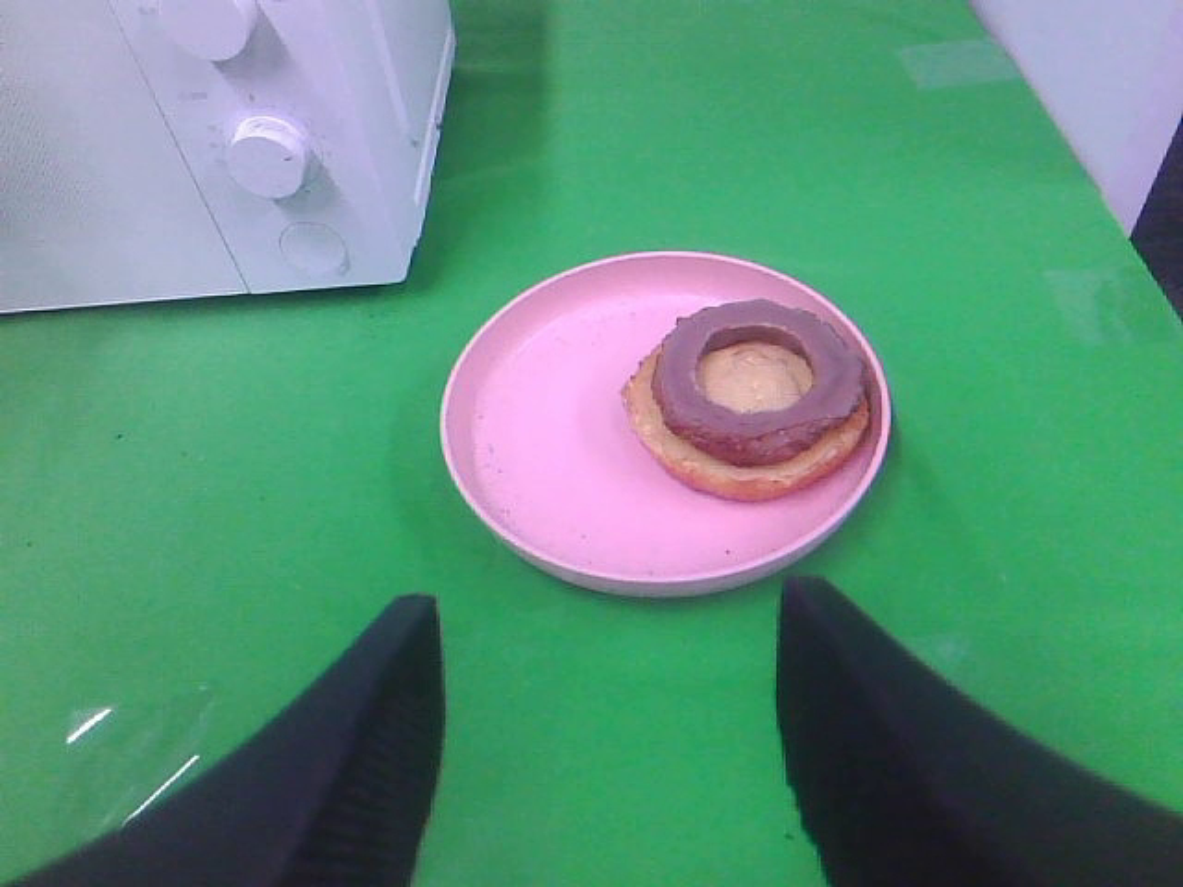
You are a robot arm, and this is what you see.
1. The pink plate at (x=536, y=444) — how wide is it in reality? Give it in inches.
roughly 8.3 in
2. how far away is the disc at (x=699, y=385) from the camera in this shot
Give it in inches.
roughly 17.2 in
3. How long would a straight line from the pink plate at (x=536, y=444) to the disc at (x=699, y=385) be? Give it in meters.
roughly 0.087 m
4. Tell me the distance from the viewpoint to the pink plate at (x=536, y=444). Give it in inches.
roughly 18.2 in
